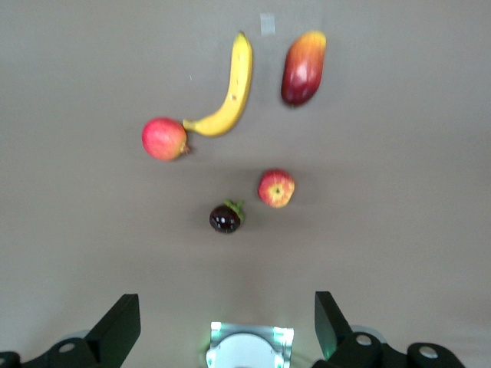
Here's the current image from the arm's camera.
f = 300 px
Query: The apple — how wide is it in reality?
[a] 4.5 inches
[b] 2.5 inches
Result: [b] 2.5 inches
Query: Camera-to-banana range?
[a] 10.5 inches
[b] 5.5 inches
[c] 2.8 inches
[d] 20.3 inches
Result: [d] 20.3 inches
